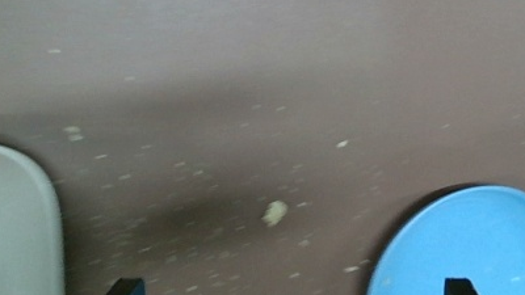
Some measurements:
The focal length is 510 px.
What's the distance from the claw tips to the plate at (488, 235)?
Looks like 33.3 centimetres.
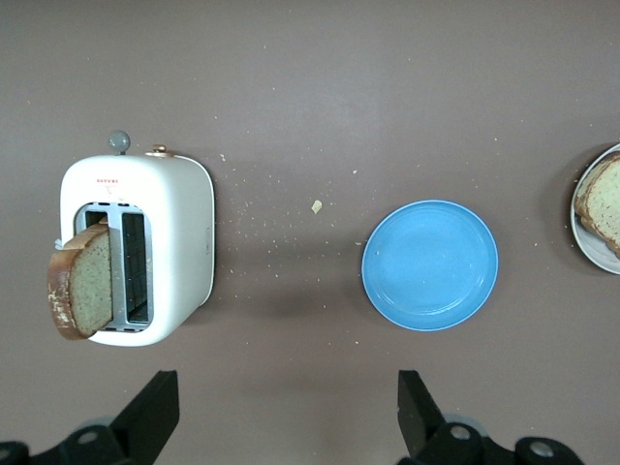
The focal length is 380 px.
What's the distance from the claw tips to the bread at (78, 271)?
Looks like 29.9 centimetres.
